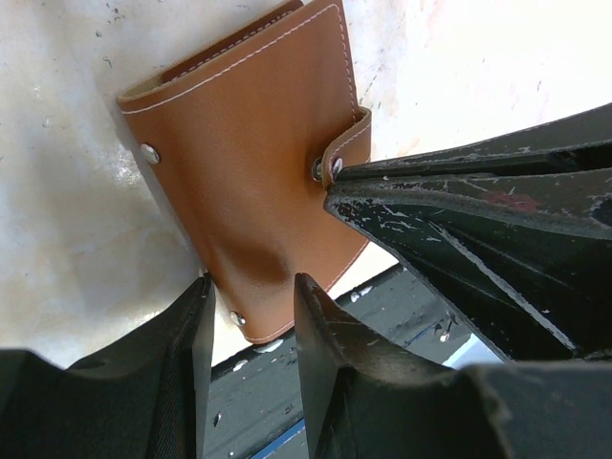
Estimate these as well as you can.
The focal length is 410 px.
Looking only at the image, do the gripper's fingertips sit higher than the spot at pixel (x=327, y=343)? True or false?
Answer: True.
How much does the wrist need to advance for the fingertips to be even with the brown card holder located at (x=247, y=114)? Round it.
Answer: 2 centimetres.
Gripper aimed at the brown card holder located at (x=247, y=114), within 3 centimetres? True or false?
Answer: False.
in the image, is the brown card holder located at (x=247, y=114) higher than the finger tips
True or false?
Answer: True.
